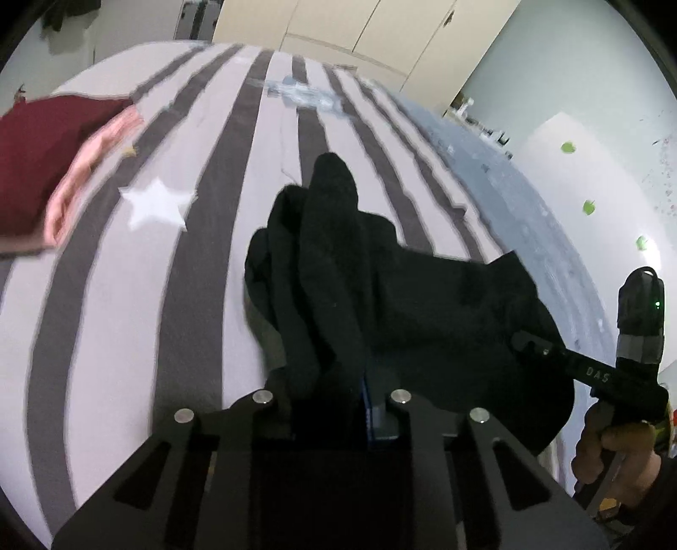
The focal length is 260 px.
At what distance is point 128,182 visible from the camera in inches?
7.10

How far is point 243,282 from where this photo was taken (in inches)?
7.08

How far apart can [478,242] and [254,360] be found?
348mm

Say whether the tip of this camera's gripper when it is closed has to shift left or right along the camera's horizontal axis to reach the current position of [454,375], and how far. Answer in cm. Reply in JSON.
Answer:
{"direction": "right", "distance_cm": 8.8}

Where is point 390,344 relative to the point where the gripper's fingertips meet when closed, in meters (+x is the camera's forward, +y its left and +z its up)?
(0.033, -0.038, -0.007)

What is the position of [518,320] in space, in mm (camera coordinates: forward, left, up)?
(198, -174, -39)

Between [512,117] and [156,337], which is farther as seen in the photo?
[512,117]

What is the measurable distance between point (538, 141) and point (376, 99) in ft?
3.85

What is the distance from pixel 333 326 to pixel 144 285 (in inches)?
5.39

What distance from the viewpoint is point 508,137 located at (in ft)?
3.94

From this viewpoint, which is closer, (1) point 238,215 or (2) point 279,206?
(2) point 279,206

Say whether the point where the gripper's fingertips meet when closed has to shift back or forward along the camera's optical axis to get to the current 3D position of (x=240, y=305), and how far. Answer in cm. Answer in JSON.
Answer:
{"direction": "forward", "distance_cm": 3.9}

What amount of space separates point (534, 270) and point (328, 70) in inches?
32.97

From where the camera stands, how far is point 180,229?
7.12 inches

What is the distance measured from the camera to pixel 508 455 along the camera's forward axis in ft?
0.16

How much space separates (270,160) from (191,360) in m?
0.23

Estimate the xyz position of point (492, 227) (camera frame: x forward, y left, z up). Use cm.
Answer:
(41.7, -29.7, 9.6)

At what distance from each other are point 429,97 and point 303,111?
5.003 feet

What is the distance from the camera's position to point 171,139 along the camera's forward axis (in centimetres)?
23.2

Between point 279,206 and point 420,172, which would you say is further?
point 420,172

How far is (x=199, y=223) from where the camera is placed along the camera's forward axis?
19.1 centimetres

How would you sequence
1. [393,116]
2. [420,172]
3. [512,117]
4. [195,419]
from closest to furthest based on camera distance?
[195,419], [420,172], [393,116], [512,117]

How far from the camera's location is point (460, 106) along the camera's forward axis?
132.1 cm

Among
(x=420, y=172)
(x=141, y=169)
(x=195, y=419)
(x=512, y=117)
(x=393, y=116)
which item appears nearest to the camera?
(x=195, y=419)

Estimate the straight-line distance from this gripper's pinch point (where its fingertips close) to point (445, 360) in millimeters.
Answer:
95

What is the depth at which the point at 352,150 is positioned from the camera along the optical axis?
351 mm

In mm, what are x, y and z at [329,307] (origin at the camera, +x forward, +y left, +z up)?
(112, 1, -12)
